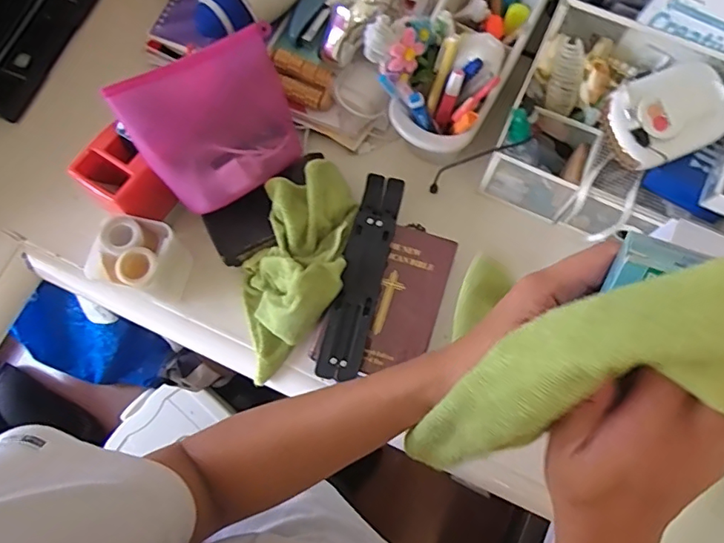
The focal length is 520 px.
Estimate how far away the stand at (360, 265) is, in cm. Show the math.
Opposite edges: (389, 177), (334, 380)
Actual size ~ 22.9 cm
Apparent size = sqrt((389 - 334)**2 + (380 - 177)**2) = 210 px
Distance = focal length * actual size / apparent size = 520 * 22.9 / 210 = 56.7 cm
